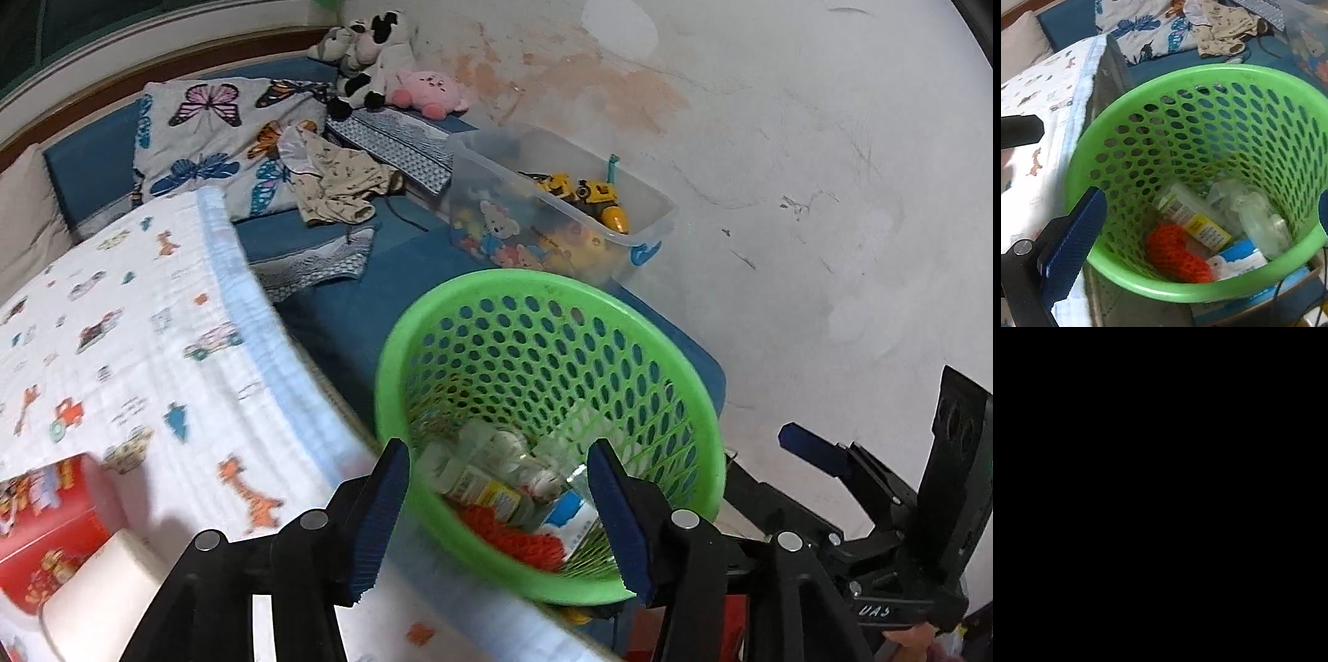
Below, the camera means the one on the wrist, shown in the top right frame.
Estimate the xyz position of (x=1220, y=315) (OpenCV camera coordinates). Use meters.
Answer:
(0.070, 0.230, 0.358)

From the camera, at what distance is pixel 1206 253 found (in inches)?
14.29

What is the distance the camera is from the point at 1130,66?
3.628 ft

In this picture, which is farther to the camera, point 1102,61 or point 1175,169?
point 1102,61

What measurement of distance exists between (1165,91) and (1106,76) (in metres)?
0.21

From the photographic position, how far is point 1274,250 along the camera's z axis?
30.0 cm

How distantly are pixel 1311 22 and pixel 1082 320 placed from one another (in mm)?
702

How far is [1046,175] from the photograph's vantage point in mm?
308

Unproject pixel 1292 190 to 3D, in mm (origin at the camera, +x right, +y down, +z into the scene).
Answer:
(170, 41, 340)

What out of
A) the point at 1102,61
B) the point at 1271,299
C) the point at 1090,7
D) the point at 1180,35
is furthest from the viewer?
the point at 1090,7

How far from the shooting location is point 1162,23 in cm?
105.5

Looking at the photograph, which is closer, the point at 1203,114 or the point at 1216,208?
the point at 1203,114

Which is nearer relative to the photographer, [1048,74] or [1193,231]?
[1193,231]

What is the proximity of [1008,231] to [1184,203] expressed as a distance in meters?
0.22

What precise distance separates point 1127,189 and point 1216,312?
8.86 inches

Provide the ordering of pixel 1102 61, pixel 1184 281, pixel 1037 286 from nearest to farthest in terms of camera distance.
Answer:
1. pixel 1037 286
2. pixel 1184 281
3. pixel 1102 61

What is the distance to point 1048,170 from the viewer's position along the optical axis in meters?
0.31

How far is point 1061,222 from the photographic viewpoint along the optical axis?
0.310 feet

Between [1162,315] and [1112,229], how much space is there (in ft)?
0.39

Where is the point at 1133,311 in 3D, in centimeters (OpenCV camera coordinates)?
(-3.4, 14.0, 22.9)

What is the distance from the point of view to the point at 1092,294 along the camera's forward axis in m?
0.20

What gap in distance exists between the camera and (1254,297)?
0.35m

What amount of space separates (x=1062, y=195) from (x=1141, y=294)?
0.15 m
